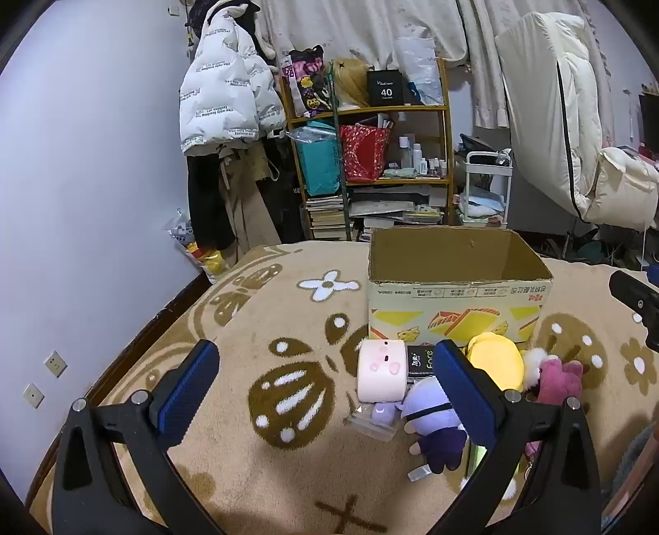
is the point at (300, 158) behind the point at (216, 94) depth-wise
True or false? true
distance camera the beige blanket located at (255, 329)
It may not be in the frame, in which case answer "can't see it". 37.9 centimeters
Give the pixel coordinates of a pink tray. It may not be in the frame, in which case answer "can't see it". can't see it
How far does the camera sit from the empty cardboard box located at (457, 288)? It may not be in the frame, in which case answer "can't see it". 24.5 centimeters
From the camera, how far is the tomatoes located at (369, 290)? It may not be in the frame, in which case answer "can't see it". can't see it
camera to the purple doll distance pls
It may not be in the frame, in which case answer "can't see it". 19.8 centimeters
